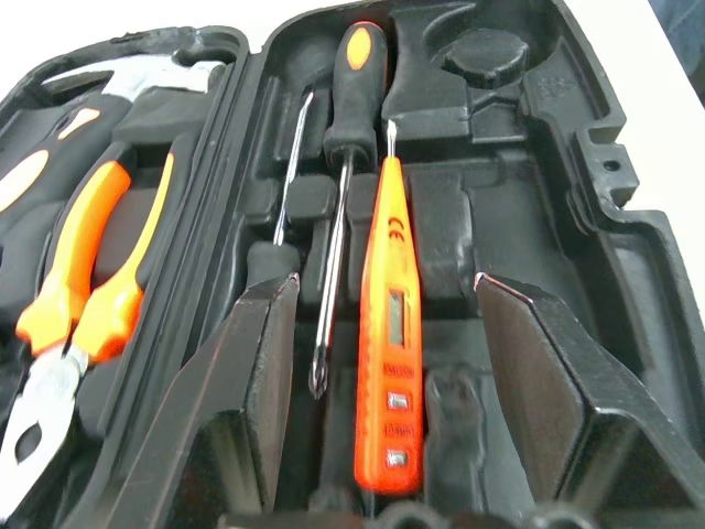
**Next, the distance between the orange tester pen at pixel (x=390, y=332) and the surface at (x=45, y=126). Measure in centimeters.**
Roughly 21.1 centimeters in a straight line.

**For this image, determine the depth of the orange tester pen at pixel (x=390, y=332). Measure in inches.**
Roughly 4.5 inches.

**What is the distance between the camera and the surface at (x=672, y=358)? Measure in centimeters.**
Approximately 10.6 centimeters.

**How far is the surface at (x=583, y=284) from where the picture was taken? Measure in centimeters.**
Maybe 13.7 centimeters.

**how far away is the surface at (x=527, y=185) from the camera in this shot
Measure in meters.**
Approximately 0.160 meters.

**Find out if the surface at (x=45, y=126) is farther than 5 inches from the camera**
Yes.

